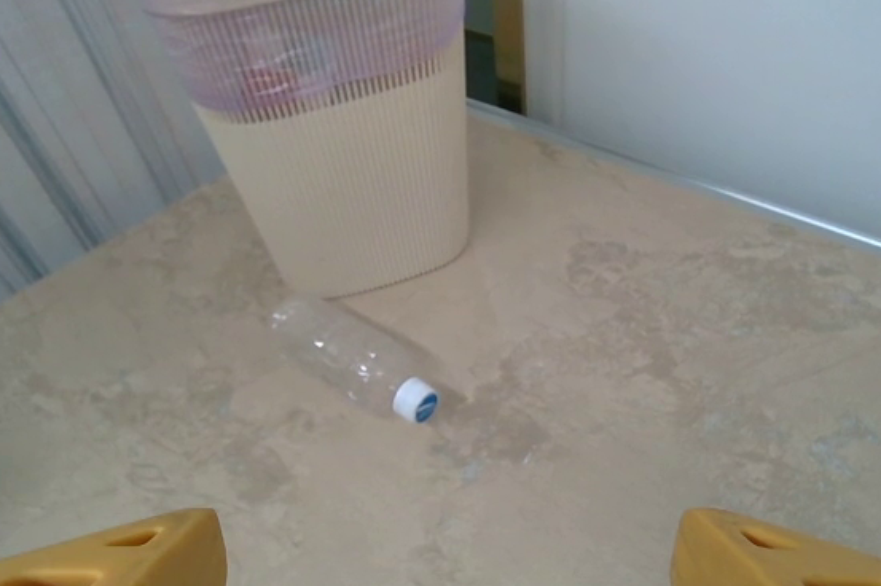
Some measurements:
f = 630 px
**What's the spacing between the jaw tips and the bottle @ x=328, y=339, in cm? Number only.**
43

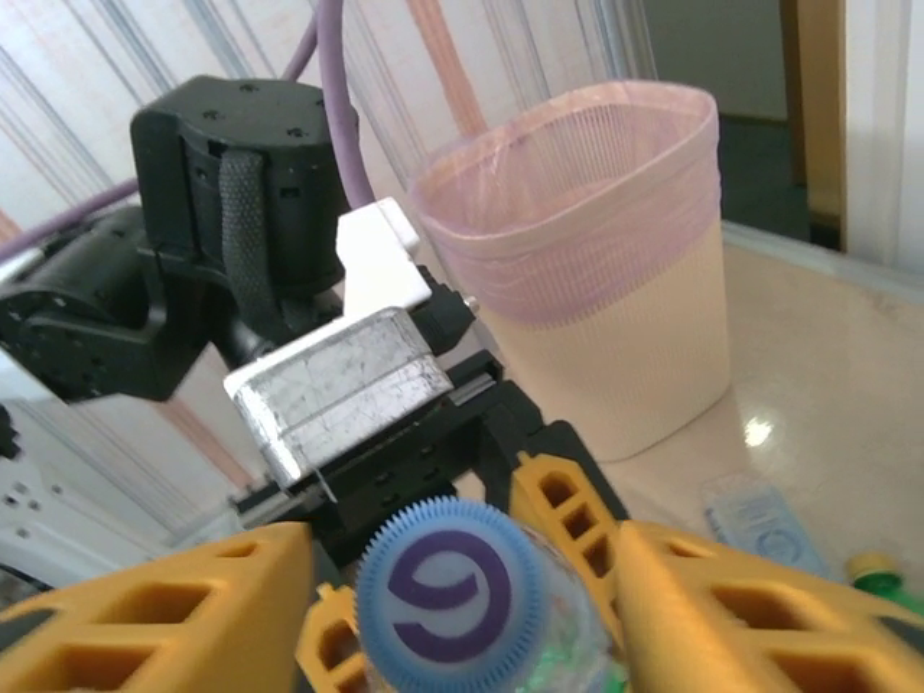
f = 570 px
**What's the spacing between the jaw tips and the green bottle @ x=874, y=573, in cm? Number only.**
43

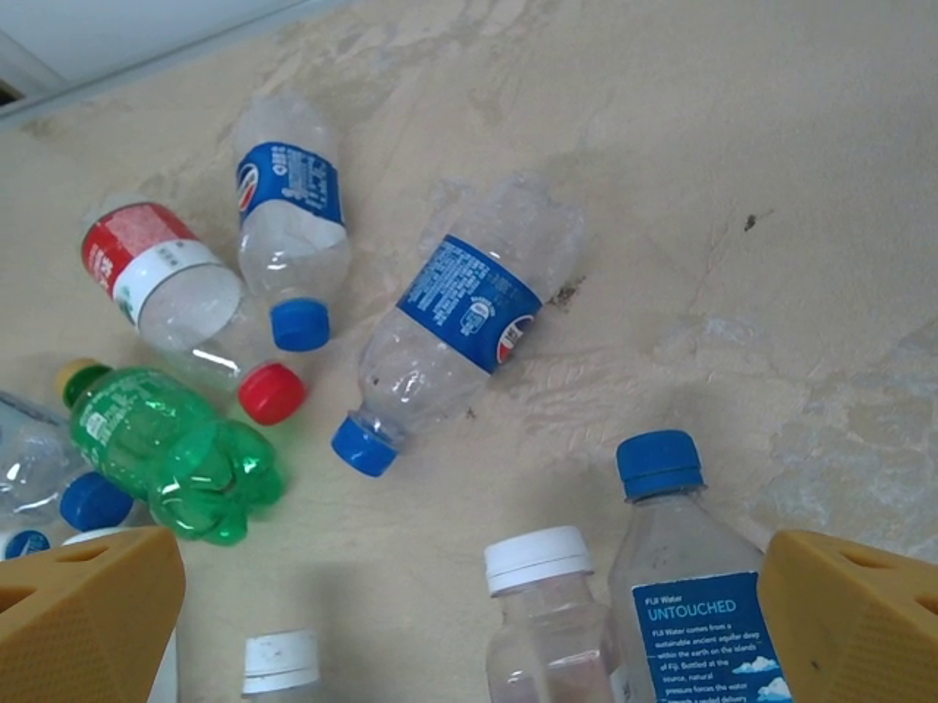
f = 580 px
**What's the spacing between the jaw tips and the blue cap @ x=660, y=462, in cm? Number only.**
14

